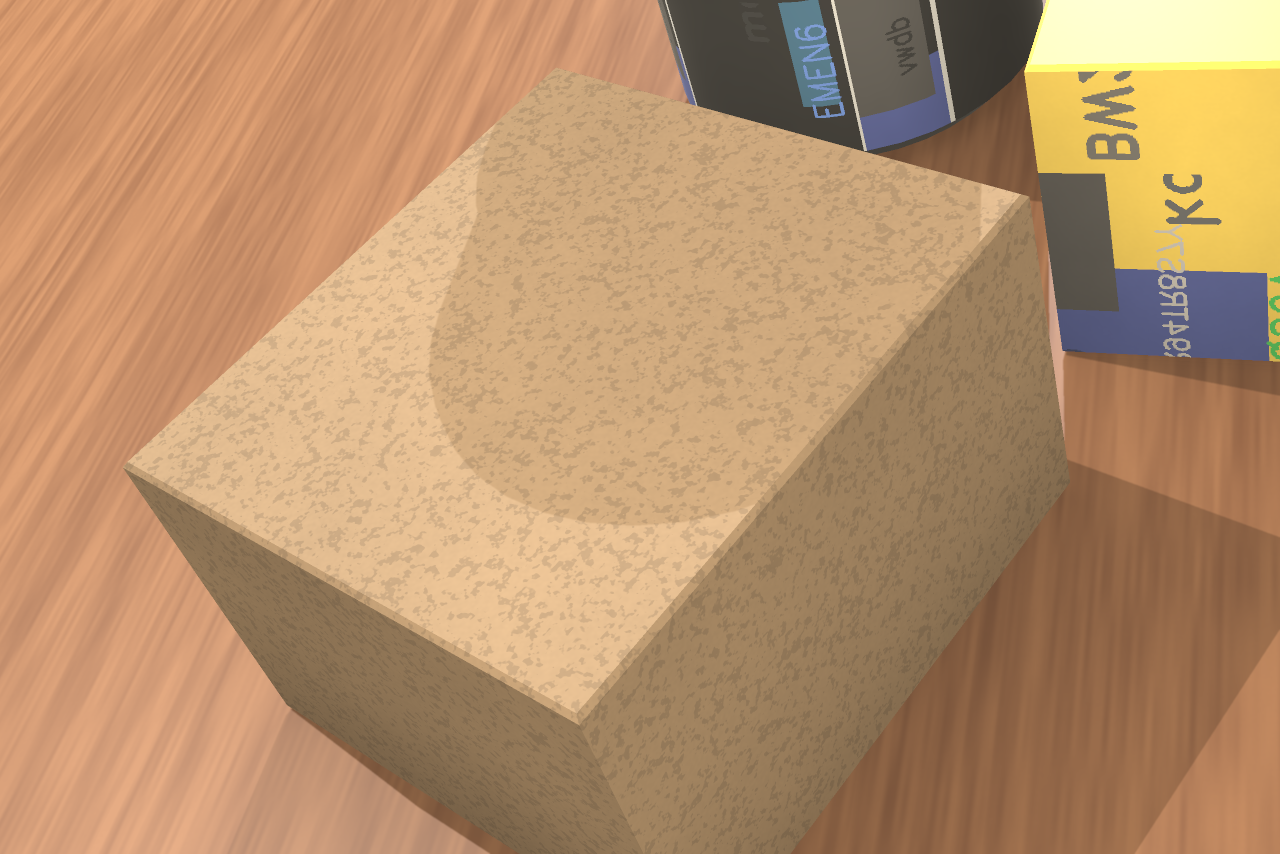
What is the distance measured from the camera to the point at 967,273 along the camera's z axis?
24.6cm

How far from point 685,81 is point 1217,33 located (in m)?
0.14

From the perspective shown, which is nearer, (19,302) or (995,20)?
(995,20)

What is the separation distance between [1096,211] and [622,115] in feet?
0.26

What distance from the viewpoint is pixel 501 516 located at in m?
0.23

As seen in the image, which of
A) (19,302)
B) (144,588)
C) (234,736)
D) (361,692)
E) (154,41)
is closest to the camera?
(361,692)

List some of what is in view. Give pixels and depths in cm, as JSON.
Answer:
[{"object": "box", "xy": [630, 470], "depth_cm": 23.5}]

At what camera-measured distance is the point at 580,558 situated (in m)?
0.23

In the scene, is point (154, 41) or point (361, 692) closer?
point (361, 692)

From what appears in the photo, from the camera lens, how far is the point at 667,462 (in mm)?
234

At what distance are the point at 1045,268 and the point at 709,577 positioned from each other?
0.451 ft

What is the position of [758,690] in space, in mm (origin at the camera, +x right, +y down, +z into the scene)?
(16, 35, 239)

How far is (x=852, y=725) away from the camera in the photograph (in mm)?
263

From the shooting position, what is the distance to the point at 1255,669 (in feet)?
0.86

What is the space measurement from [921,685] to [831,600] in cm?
3.8

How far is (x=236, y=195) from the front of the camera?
41.9 centimetres

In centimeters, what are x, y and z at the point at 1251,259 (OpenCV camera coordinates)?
(9.7, -2.7, 28.6)

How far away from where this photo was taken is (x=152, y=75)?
1.535ft
